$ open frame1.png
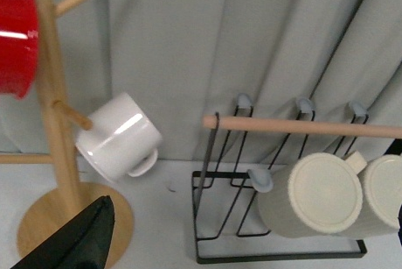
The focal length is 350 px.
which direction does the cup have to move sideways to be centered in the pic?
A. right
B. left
A
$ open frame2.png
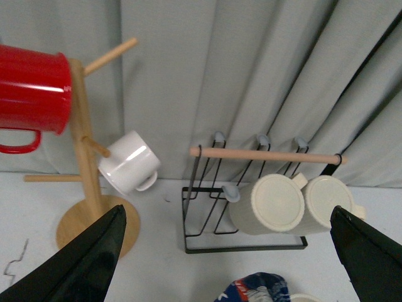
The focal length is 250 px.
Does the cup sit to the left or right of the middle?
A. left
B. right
A
